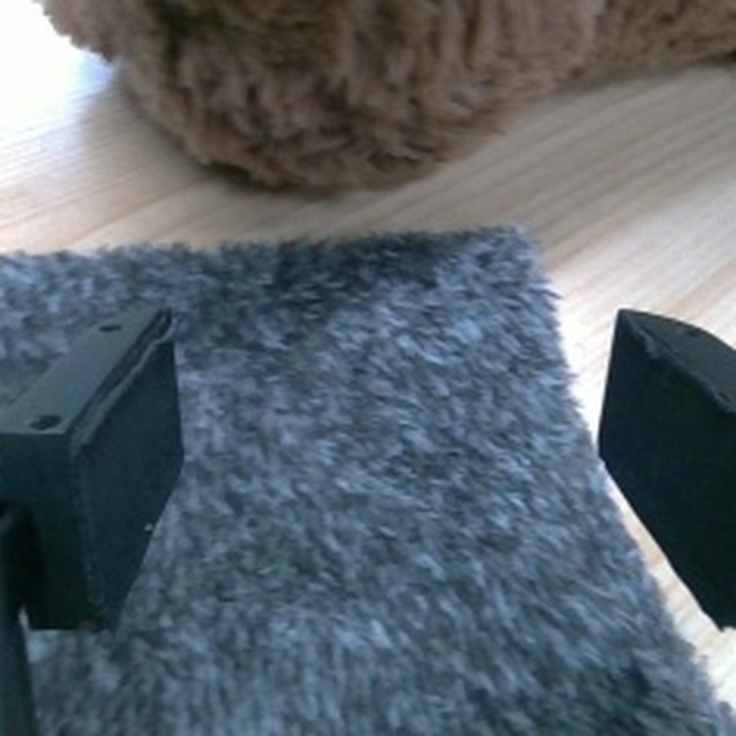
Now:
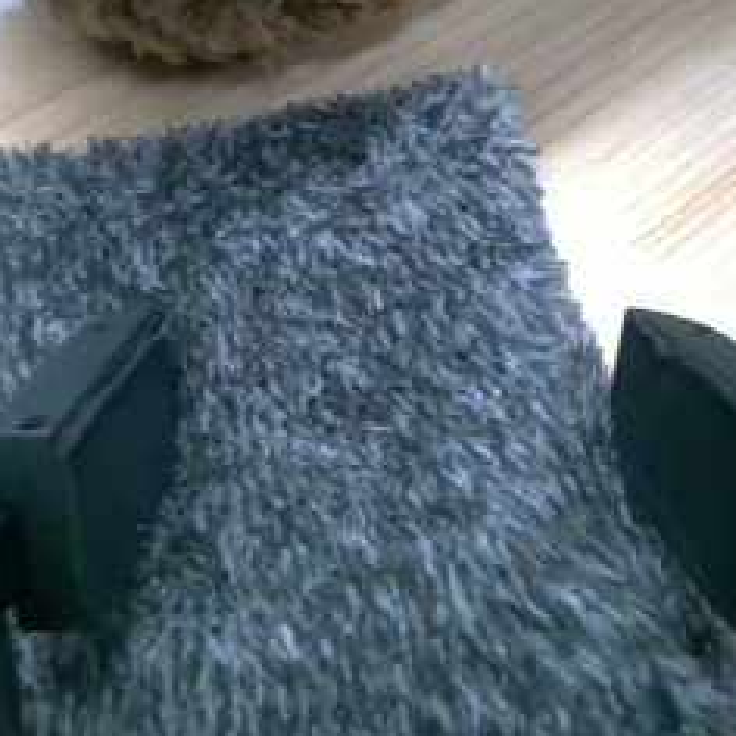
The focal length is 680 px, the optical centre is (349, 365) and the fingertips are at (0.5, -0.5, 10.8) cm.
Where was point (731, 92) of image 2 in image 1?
[677, 245]
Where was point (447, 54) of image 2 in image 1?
[471, 195]
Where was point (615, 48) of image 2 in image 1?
[595, 203]
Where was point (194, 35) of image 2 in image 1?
[301, 172]
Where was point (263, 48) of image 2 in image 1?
[346, 183]
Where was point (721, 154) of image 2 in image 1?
[670, 292]
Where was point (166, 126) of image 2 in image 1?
[274, 238]
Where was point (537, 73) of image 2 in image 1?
[539, 216]
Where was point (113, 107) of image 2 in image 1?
[212, 211]
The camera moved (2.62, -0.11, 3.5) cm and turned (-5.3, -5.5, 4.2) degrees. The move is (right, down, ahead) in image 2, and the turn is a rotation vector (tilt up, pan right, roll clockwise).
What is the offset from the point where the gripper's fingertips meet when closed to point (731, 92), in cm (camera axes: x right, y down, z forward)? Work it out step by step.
Match in image 1: (677, 245)
Lens distortion: small
With the camera's turn undone = (677, 245) rotated by (5.3, 5.5, -4.2) degrees = (758, 142)
Shift in y = 142 - 92 = 50 px
Pixels from centre = 142 - 365 = -223 px
Depth = (focal length · move down - pixels from centre · move ahead) / shift = (680 · (-0.11) - (-223) · 3.5) / 50 = (-74.8 - (-780.5)) / 50 = 705.7 / 50 = 14.1 cm
Right of the camera = (x - centre x) · depth / focal length = (731 - 349) · 14.1 / 680 = 7.9 cm
Down from the camera = (y - centre y) · depth / focal length = (92 - 365) · 14.1 / 680 = -5.7 cm
From the fingertips = (right, down, depth) - fingertips = (7.9, -5.7, 14.1) - (0.5, -0.5, 10.8) = (7.4, -5.2, 3.3) cm
If I closed now, would that point be between the fingertips? no
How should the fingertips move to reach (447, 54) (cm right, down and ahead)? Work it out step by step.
Match in image 1: (471, 195)
Lens distortion: small
With the camera's turn undone = (471, 195) rotated by (5.3, 5.5, -4.2) degrees = (528, 110)
Shift in x = 528 - 447 = 81 px
Pixels from centre = 528 - 349 = 179 px
Depth = (focal length · move right - pixels from centre · move ahead) / shift = (680 · 2.62 - 179 · 3.5) / 81 = (1781.6 - 626.5) / 81 = 1155.1 / 81 = 14.3 cm
Right of the camera = (x - centre x) · depth / focal length = (447 - 349) · 14.3 / 680 = 2.1 cm
Down from the camera = (y - centre y) · depth / focal length = (54 - 365) · 14.3 / 680 = -6.5 cm
From the fingertips = (right, down, depth) - fingertips = (2.1, -6.5, 14.3) - (0.5, -0.5, 10.8) = (1.6, -6.0, 3.5) cm
If I closed now, would that point be between the fingertips? no
